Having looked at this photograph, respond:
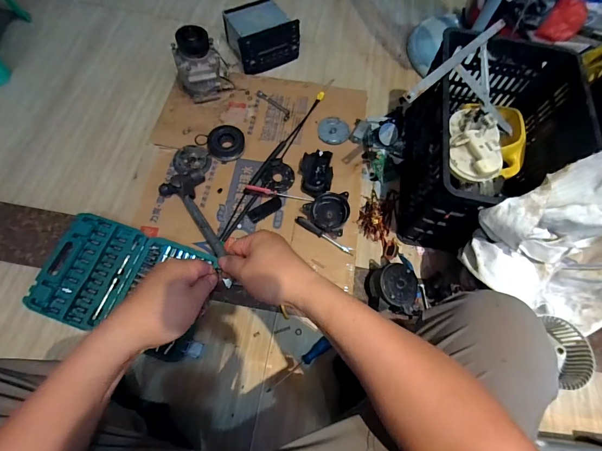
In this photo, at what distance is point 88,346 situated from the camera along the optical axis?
27.5cm

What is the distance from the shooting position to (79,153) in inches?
37.70

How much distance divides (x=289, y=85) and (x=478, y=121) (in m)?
0.61

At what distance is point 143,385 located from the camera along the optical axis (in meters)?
0.69

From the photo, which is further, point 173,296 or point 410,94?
point 410,94

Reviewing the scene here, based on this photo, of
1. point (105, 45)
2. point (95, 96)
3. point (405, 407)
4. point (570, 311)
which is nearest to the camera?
point (405, 407)

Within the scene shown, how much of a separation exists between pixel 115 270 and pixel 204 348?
29.0 centimetres

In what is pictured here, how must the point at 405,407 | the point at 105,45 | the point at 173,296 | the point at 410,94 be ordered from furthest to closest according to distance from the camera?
the point at 105,45 → the point at 410,94 → the point at 173,296 → the point at 405,407

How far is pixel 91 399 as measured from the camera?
0.884ft

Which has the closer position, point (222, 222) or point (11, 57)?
point (222, 222)

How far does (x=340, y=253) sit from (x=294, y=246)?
0.400ft

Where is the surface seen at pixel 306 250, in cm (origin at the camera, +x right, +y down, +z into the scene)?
(1.5, 6.6, 83.9)

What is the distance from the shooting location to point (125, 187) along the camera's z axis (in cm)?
89.1

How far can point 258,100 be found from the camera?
105.5 centimetres

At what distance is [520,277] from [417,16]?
1.13 m

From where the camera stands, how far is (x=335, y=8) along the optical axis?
50.36 inches

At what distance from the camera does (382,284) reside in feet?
2.44

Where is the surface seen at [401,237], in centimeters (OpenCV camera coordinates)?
(27.8, 3.4, 88.2)

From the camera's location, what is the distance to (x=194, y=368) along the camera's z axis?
716mm

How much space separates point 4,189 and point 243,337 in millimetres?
815

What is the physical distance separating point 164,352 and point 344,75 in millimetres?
1025

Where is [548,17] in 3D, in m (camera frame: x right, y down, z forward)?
(0.827, -0.696, 1.065)
